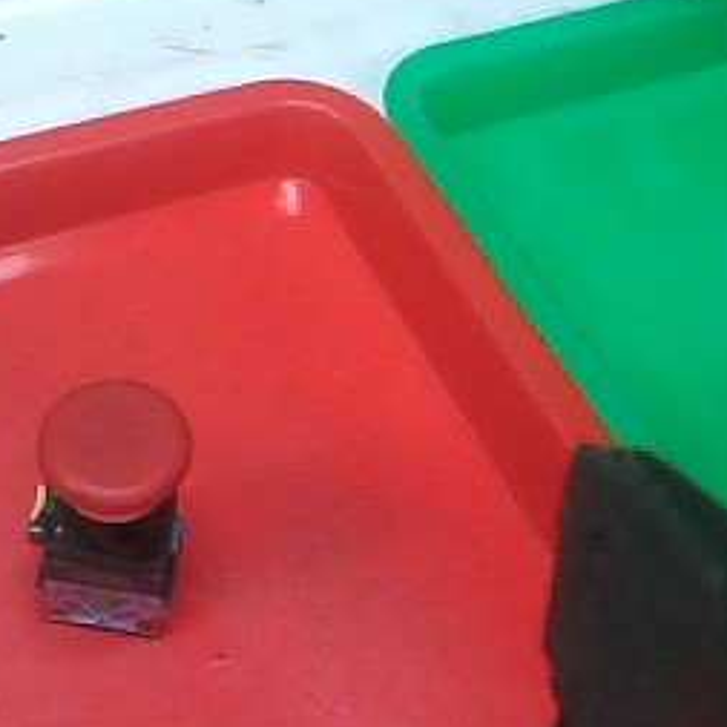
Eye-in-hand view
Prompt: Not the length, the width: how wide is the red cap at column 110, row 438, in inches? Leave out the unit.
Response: 1.5

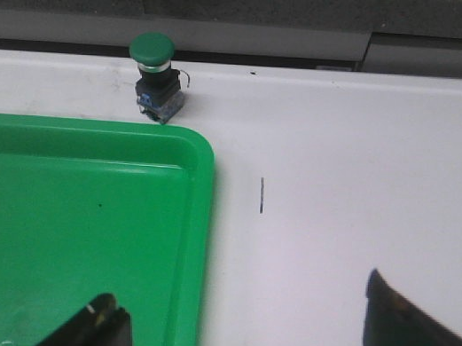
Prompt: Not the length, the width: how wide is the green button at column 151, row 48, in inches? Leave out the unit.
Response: 1.4

